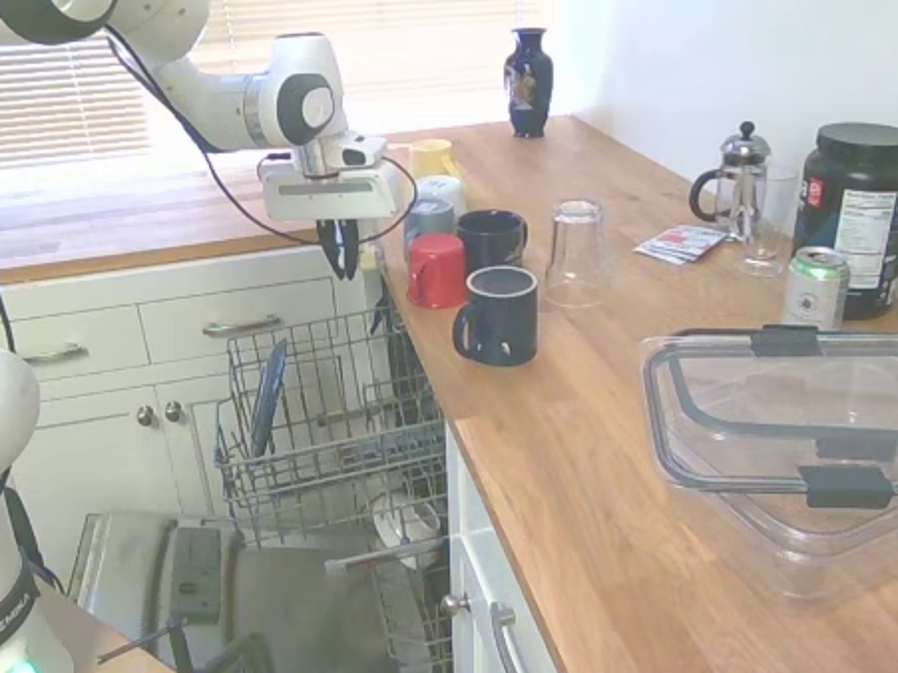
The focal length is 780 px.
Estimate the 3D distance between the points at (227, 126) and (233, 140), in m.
0.02
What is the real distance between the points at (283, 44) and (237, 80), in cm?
7.6
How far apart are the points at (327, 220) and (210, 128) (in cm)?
22.2
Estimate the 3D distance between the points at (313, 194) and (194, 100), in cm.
21.7
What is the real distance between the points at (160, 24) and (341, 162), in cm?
34.9
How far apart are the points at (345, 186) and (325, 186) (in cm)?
3.0
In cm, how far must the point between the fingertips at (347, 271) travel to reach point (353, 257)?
2.8
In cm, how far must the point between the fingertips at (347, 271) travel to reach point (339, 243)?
4.4
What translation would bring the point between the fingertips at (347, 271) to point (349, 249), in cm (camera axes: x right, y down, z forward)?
0.5, -3.2, -3.1
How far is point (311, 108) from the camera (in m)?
0.94
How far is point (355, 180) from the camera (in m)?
1.06
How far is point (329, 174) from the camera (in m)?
1.05
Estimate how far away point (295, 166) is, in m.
1.05
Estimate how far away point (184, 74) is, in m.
0.91
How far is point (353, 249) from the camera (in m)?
1.12
